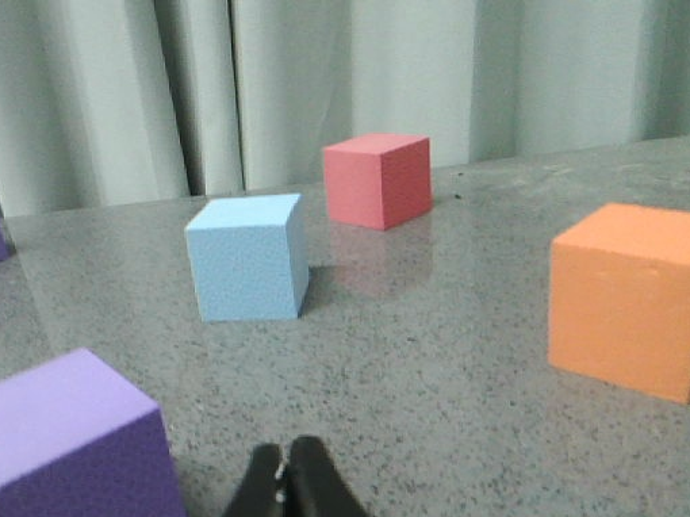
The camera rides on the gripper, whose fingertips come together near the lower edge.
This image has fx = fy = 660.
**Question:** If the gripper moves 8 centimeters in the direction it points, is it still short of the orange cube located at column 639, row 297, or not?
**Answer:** yes

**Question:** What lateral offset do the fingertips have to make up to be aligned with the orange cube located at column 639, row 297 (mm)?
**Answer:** 140 millimeters to the right

